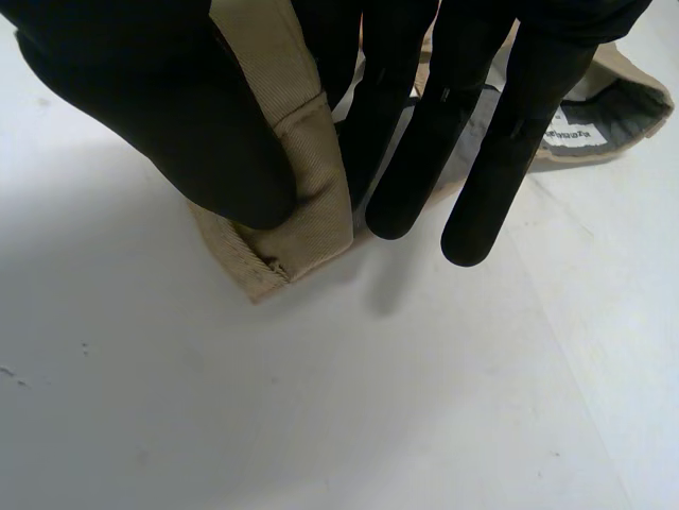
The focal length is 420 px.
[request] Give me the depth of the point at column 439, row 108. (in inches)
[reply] I'd estimate 5.0 inches.
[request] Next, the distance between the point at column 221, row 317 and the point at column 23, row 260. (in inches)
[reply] ~2.2 inches
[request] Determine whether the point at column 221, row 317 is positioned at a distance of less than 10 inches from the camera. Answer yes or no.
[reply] yes
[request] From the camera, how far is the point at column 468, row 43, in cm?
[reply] I'd estimate 11.3 centimeters.
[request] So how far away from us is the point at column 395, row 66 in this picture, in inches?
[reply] 4.9 inches, roughly.
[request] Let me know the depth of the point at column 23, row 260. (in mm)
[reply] It's about 115 millimeters away.
